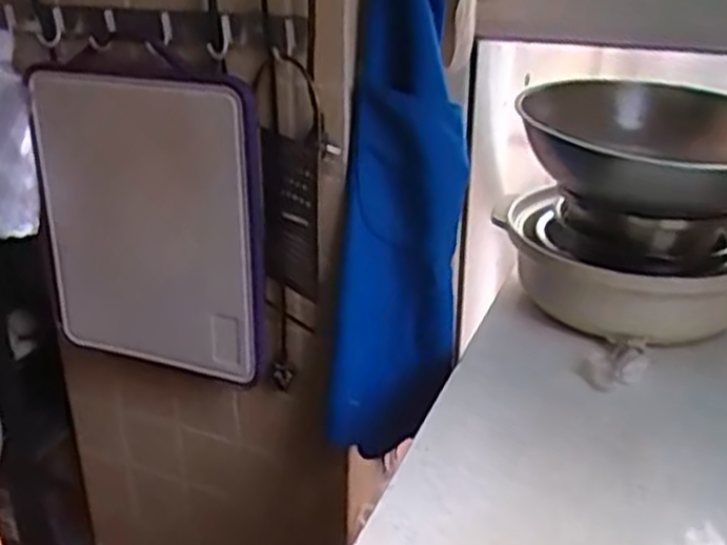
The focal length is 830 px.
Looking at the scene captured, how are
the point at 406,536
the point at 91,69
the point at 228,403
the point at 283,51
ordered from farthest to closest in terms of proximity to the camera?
the point at 228,403 > the point at 91,69 > the point at 283,51 > the point at 406,536

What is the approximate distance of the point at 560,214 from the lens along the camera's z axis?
1.004m

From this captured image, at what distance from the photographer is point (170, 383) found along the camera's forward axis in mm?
1164

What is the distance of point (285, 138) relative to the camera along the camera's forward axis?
871 millimetres

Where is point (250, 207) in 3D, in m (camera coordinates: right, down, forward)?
(-0.127, -0.073, 0.926)

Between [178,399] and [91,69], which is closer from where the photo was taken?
[91,69]

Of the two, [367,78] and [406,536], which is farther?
[367,78]

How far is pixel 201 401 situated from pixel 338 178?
426 mm

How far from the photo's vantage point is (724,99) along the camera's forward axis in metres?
1.030

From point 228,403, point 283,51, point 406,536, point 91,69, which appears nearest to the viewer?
point 406,536

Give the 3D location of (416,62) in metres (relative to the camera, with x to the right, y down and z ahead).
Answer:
(0.051, -0.203, 0.802)

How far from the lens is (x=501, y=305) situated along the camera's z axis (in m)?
1.039

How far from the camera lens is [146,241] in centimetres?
98.6

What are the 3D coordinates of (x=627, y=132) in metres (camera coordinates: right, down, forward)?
(0.346, -0.184, 1.096)

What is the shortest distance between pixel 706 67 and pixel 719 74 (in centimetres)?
1.9

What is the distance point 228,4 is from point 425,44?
20.9 centimetres

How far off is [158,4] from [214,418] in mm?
559

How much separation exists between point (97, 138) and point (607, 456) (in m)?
0.660

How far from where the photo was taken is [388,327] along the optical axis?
3.103ft

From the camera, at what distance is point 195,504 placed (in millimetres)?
1223

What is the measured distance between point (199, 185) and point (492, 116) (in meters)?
0.791

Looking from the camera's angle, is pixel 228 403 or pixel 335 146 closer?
pixel 335 146

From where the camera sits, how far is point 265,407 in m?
1.084
